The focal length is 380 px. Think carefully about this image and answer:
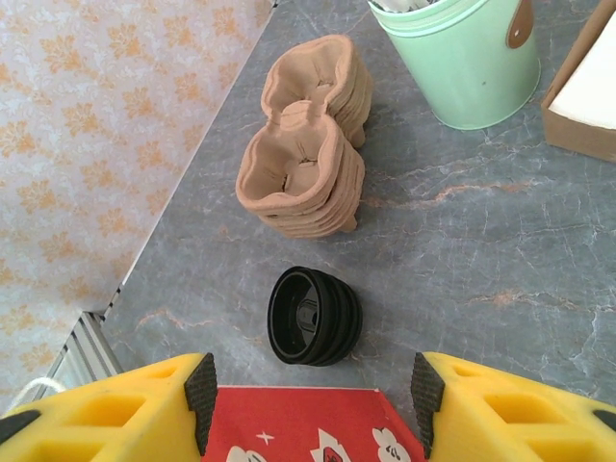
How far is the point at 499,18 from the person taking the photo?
0.884ft

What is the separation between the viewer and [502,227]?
32.9 centimetres

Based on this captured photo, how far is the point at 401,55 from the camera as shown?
320mm

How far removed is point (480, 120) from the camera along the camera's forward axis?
36.1 centimetres

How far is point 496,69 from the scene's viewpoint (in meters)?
0.306

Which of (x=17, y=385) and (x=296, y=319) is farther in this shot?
(x=17, y=385)

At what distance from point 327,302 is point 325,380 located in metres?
0.105

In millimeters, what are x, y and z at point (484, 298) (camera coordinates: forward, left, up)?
(319, -147, -60)

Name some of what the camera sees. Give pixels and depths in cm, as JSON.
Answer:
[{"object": "mint tin", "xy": [462, 67], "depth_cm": 30.1}]

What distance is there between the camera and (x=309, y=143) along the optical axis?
1.241ft

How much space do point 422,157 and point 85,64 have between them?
53.2 centimetres

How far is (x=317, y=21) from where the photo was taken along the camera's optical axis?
0.583 metres

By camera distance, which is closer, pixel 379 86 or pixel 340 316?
pixel 340 316

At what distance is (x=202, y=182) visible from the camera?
0.621 m

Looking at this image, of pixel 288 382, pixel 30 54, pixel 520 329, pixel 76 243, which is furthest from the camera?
pixel 76 243

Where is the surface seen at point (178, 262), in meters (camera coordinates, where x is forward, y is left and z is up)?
(0.588, 0.209, -0.054)

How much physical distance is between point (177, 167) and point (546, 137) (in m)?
0.628

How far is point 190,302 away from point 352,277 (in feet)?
0.873
